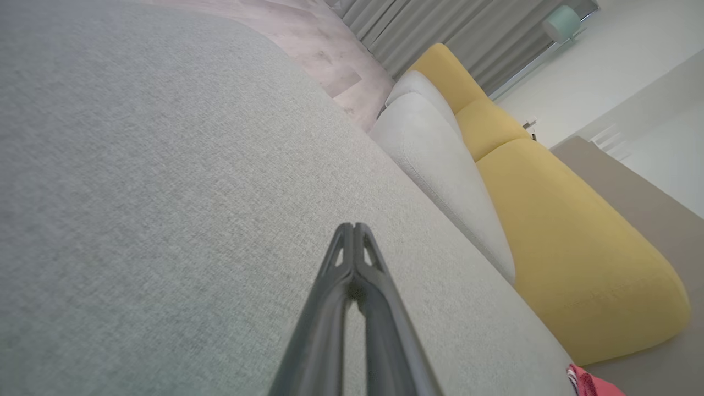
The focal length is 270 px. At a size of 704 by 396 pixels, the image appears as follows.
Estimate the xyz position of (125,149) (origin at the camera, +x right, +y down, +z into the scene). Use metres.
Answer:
(-0.126, -0.033, 0.145)

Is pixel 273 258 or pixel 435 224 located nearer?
pixel 273 258

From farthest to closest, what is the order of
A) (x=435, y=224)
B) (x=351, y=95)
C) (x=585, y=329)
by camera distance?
(x=351, y=95)
(x=585, y=329)
(x=435, y=224)

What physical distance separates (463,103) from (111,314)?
2960 mm

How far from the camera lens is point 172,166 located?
15.8cm

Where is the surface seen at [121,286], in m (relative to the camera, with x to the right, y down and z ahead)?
(-0.102, 0.034, 0.115)

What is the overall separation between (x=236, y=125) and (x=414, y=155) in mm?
543

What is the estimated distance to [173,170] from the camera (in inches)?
6.19

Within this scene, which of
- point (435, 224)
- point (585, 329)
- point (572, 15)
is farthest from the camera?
point (572, 15)

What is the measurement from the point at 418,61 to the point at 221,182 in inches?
120.83

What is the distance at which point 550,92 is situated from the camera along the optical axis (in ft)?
7.182

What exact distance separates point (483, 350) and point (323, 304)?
11.29 inches

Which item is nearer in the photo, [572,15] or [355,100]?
[355,100]

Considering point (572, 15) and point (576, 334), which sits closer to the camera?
point (576, 334)

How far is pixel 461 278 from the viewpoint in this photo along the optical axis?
335mm

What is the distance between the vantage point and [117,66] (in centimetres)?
17.2

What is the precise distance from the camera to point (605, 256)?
0.703 m

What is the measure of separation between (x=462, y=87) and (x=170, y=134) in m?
2.905

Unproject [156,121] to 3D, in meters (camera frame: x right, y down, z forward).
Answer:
(-0.125, -0.056, 0.167)

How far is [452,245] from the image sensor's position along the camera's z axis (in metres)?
0.386

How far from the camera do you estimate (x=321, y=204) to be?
22.8 cm

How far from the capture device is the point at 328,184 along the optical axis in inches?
9.91

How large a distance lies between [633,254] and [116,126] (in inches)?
40.36
